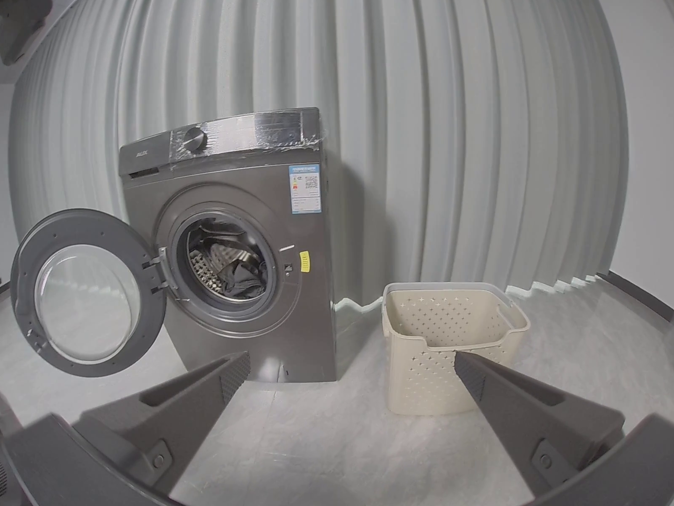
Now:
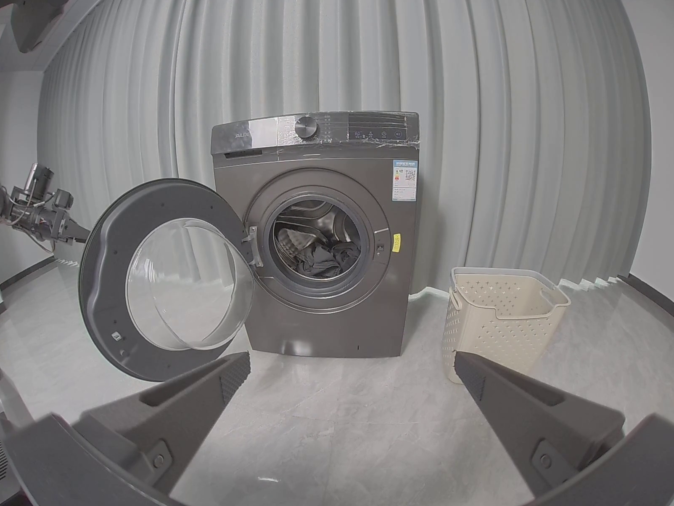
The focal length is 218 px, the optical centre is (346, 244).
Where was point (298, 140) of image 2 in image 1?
[188, 154]
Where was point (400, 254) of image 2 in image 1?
[311, 273]
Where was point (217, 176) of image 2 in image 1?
[126, 196]
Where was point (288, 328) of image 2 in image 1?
[209, 352]
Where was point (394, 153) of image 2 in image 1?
[289, 158]
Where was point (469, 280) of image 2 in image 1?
[410, 297]
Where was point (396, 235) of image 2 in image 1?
[303, 253]
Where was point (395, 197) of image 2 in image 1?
[295, 209]
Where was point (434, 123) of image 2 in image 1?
[375, 120]
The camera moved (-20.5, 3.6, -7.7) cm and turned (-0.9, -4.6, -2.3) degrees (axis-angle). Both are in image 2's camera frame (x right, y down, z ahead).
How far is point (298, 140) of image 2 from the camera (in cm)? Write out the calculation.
Match in image 1: (188, 154)
Lens distortion: too large to triangulate
Depth ≈ 53.1 cm
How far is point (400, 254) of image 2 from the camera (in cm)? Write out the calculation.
Match in image 1: (311, 273)
Lens distortion: small
Without the rotation = (311, 273) rotated by (0.9, 4.6, 2.3) degrees = (328, 268)
Shift in x = 328 - 400 = -72 px
Pixels from centre = 328 - 346 = -18 px
Depth = (focal length · move right - pixels from centre · move ahead) / shift = (218 · (-20.5) - (-18) · (-7.7)) / (-72) = (-4469 - 138.6) / (-72) = -4607.6 / (-72) = 64.0 cm
